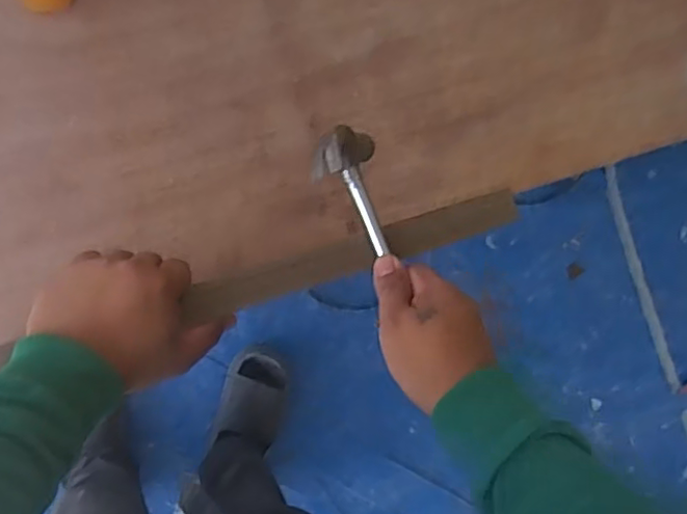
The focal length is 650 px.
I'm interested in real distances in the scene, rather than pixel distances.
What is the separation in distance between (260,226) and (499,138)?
0.246 m

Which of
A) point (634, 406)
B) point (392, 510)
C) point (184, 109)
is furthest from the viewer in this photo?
point (634, 406)

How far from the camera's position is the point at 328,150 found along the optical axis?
451 mm

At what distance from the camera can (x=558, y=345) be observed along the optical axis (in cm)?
135.6

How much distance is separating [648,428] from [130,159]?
49.25 inches

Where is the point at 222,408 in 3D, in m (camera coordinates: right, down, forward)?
(-0.222, 0.278, 1.164)

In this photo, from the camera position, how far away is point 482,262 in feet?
4.331

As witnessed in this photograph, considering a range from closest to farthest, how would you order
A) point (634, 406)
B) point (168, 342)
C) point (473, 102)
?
point (168, 342) → point (473, 102) → point (634, 406)

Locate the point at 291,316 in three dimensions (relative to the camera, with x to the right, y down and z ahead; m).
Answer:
(-0.097, 0.109, 1.179)

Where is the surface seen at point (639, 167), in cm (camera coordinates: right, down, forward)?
(60.0, -18.1, 139.1)

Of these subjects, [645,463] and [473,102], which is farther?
[645,463]

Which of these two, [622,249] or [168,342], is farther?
[622,249]

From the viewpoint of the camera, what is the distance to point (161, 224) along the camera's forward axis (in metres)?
0.555

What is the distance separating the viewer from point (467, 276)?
1.324 m

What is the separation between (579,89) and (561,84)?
1.8 cm

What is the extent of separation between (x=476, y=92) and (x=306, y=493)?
0.865 metres

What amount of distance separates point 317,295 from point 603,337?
606 mm

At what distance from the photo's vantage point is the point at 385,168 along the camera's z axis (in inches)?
23.65

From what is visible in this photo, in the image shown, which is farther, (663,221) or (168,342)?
(663,221)

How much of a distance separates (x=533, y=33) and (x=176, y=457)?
896 millimetres

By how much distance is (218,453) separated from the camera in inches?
43.29

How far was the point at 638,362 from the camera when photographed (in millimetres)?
1384

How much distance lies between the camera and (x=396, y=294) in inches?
17.85
